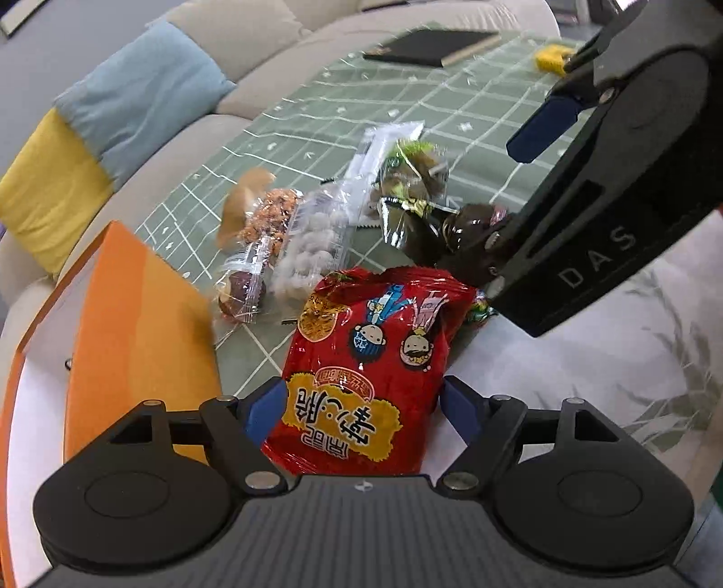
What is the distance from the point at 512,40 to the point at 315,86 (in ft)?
1.114

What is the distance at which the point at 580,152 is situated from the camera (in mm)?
72

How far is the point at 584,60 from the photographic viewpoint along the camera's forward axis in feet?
0.324

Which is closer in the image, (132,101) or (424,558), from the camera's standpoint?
(424,558)

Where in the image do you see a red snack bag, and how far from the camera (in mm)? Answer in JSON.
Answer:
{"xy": [366, 367], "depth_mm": 153}

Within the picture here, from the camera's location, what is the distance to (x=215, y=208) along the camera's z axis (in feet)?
1.247

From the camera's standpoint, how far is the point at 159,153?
0.691 meters

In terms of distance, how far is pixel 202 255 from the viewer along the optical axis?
1.089 ft

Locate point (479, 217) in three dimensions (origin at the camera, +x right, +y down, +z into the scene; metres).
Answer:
(0.063, -0.047, 0.173)

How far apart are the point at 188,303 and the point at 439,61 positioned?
1.391ft

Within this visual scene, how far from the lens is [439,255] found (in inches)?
7.00

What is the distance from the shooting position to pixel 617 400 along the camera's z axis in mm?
124

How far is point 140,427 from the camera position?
7.7 centimetres

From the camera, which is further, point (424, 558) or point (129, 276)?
point (129, 276)

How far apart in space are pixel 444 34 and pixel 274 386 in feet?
1.963

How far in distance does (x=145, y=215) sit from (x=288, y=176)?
13.73 inches

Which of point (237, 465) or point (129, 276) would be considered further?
point (129, 276)

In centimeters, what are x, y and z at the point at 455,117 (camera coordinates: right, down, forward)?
(9.0, -18.0, 28.6)
